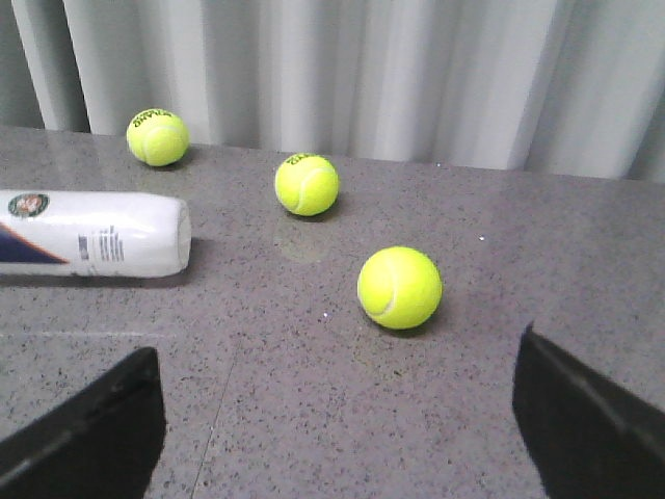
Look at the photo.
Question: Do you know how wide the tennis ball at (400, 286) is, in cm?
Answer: 6.4 cm.

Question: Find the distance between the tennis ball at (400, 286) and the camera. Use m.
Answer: 0.384 m.

